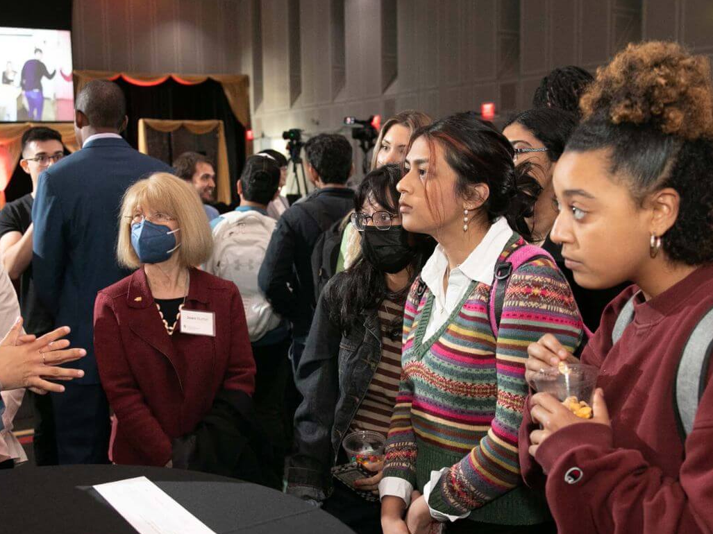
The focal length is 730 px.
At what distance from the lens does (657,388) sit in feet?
3.56

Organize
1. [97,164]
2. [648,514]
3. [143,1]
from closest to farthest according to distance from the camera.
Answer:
[648,514], [97,164], [143,1]

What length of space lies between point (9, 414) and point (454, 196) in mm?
1534

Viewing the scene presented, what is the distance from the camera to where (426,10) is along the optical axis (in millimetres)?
11146

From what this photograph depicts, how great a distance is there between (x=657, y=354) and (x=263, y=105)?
14818 millimetres

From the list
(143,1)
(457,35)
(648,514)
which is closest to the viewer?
(648,514)

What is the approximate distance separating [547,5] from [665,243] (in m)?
9.12

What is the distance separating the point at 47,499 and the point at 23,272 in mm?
2224

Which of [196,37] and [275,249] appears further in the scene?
[196,37]

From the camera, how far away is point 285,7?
14.2 meters

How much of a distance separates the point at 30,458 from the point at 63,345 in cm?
247

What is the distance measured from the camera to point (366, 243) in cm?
211

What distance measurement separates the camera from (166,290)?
2.44 m

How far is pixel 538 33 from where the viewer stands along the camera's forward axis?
31.5 feet

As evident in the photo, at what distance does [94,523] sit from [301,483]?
901 mm

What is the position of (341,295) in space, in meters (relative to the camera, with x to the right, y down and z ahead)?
(-0.04, 0.08, 2.10)

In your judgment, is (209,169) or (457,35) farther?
(457,35)

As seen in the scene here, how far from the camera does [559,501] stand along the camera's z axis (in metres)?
1.08

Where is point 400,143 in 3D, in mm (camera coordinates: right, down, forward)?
(190, -542, 3205)

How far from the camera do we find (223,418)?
2337 millimetres

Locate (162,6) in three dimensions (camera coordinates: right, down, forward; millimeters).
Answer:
(-3953, -5316, 14586)

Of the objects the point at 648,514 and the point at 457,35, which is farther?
the point at 457,35

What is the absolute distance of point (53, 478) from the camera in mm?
1474
